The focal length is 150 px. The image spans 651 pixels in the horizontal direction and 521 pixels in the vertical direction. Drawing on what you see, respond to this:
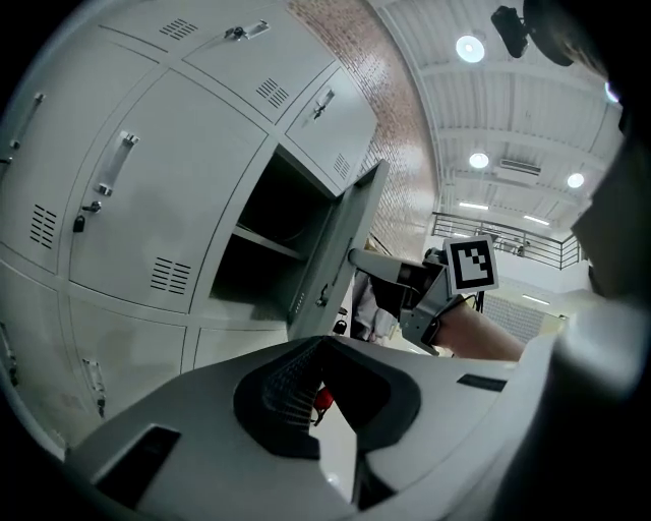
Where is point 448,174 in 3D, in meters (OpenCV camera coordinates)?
(4.176, -2.761, 3.911)

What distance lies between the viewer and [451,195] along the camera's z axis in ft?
13.92

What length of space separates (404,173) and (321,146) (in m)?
2.19

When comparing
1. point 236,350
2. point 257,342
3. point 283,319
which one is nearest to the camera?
point 236,350

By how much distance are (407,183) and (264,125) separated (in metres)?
2.54

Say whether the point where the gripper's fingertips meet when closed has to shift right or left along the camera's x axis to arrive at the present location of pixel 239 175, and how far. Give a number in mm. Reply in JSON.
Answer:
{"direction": "left", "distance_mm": 174}

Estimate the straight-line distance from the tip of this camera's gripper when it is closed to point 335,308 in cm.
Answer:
12.3

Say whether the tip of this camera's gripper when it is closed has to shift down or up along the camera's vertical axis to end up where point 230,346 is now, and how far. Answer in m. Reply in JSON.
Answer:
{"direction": "down", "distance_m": 0.178}

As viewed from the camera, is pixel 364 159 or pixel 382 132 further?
pixel 382 132

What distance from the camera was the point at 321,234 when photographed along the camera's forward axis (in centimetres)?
46.9

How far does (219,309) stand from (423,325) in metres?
0.40

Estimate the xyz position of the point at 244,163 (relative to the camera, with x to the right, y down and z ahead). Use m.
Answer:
(-0.158, -0.189, 0.261)

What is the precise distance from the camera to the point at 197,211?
22.6 centimetres

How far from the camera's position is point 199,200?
8.80 inches

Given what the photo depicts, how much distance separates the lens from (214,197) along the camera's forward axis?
0.24 m

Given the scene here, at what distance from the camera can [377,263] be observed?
0.641 ft

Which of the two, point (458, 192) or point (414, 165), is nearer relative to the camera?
point (414, 165)

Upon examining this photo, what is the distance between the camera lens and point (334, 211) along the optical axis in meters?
0.47

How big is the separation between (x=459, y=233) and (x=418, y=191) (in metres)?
3.00

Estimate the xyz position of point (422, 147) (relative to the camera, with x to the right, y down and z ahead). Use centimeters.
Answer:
(216.5, -239.6, 256.0)

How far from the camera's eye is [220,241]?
26.9 cm

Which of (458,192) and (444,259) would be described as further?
(458,192)

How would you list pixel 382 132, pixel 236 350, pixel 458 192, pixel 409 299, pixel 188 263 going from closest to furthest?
pixel 409 299
pixel 188 263
pixel 236 350
pixel 382 132
pixel 458 192

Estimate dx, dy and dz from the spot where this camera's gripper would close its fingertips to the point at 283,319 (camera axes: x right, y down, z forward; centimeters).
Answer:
(-13.0, 13.8, 33.5)

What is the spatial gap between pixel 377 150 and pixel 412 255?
9.358ft

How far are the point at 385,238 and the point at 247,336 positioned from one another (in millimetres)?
1880

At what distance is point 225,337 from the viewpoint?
1.026 ft
